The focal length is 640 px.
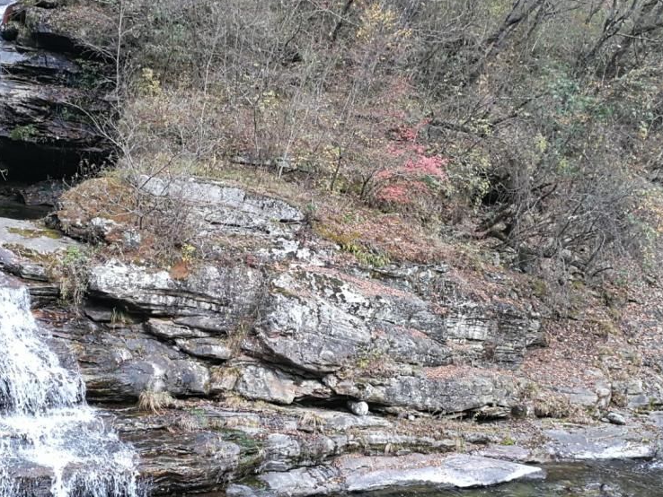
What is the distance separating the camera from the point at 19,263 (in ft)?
31.9

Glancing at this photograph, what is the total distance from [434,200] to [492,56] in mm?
4529

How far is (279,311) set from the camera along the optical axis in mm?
10746

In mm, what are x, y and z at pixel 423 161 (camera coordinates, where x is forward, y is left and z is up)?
(13677, -1857, 1753)

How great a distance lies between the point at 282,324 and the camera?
35.0ft

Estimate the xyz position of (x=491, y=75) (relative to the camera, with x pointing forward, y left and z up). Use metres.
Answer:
(16.78, -3.92, 4.24)

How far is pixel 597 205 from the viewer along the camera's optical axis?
1400 centimetres

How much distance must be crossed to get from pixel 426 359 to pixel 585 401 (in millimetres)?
3488

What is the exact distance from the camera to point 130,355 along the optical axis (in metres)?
9.43

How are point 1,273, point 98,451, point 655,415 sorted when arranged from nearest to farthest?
point 98,451, point 1,273, point 655,415

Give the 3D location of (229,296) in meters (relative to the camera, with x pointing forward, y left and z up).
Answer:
(10.64, 1.73, -0.82)

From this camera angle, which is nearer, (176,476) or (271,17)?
(176,476)

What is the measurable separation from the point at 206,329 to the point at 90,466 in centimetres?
306

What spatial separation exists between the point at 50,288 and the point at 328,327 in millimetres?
4587

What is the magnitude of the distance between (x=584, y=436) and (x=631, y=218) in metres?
4.86

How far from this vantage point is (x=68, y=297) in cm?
976

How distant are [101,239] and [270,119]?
5177 millimetres

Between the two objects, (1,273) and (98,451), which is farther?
(1,273)

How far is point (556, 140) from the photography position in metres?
14.1

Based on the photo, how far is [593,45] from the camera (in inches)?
698

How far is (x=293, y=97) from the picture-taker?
1450 cm

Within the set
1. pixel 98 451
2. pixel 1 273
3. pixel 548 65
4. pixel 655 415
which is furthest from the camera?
pixel 548 65
